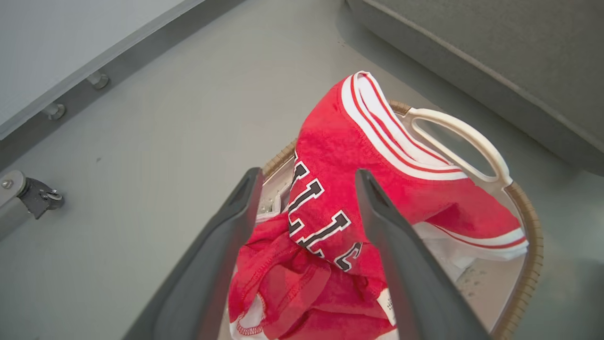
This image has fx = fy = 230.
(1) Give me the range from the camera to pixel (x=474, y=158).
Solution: I'd estimate 15.3 inches.
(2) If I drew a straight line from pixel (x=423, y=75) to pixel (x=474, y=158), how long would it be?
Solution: About 7.5 inches apart.
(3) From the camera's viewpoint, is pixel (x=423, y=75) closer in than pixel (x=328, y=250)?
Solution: no
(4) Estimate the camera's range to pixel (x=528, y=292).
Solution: Pixel (x=528, y=292) sits about 6.5 inches away.
